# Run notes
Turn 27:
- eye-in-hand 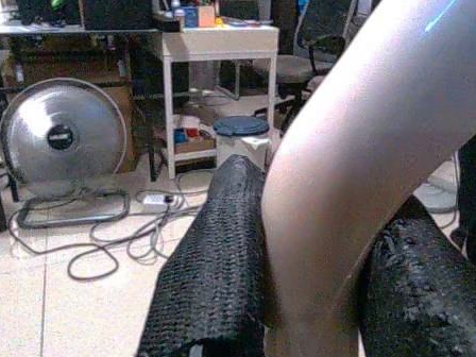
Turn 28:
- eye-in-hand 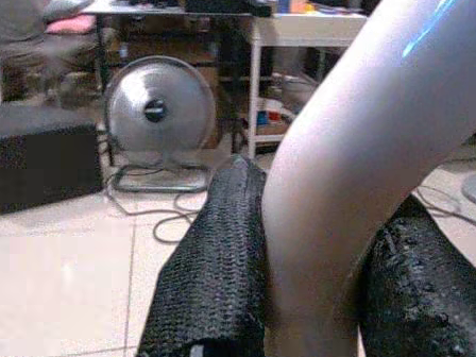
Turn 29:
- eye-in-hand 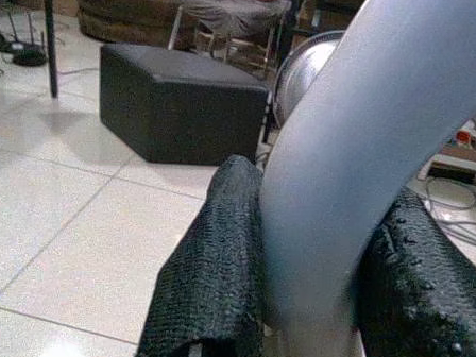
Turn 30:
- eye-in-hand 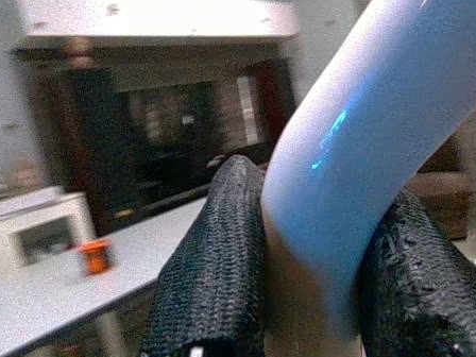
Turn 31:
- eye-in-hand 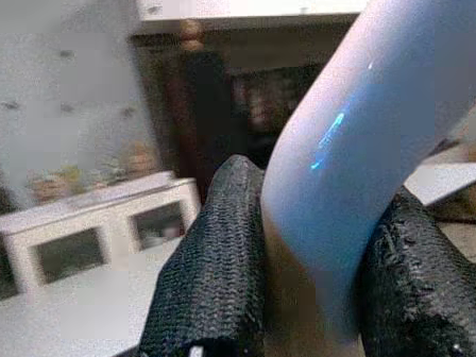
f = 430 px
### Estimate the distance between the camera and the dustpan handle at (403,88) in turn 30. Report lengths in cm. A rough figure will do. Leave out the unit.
6

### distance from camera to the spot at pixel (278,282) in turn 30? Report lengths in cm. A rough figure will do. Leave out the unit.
8

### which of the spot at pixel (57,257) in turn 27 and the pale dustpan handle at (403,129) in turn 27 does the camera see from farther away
spot at pixel (57,257) in turn 27

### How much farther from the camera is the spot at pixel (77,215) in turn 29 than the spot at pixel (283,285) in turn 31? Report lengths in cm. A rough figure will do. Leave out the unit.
101

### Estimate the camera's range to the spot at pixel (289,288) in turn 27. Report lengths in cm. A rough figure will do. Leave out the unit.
7

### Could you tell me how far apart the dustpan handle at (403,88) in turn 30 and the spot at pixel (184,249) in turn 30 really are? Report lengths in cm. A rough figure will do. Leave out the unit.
4

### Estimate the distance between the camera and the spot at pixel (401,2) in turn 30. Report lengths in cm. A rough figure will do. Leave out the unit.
6

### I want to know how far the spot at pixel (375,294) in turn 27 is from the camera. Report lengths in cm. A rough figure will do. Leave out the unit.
7

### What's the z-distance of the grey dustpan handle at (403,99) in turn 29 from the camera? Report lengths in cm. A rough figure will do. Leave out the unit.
6

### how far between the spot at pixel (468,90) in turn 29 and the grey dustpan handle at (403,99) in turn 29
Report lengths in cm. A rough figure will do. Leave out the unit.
1

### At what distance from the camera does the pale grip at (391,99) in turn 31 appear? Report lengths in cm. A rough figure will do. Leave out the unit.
6

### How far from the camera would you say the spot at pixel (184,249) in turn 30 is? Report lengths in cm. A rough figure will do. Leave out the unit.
7

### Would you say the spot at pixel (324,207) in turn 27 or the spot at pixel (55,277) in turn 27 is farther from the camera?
spot at pixel (55,277) in turn 27

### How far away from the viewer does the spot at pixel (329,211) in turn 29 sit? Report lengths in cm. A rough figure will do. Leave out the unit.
7

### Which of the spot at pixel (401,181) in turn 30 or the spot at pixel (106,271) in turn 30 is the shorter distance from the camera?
spot at pixel (401,181) in turn 30

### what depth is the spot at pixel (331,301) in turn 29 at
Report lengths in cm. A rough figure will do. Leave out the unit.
8

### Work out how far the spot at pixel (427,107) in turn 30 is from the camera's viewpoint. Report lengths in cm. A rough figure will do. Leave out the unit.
6

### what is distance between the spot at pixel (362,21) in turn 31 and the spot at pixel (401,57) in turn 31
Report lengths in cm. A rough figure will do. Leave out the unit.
1

